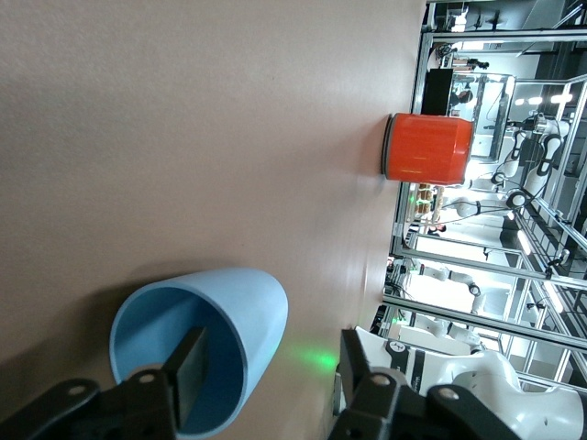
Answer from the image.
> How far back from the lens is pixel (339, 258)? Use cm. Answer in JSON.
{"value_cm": 65.9}
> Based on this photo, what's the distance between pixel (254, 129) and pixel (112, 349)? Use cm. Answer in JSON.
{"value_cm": 19.0}
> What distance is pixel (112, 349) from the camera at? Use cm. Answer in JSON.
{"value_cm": 18.2}
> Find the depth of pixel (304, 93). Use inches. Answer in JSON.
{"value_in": 14.9}
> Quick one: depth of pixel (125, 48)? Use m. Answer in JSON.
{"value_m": 0.167}
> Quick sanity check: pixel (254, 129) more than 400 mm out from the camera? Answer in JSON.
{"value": false}
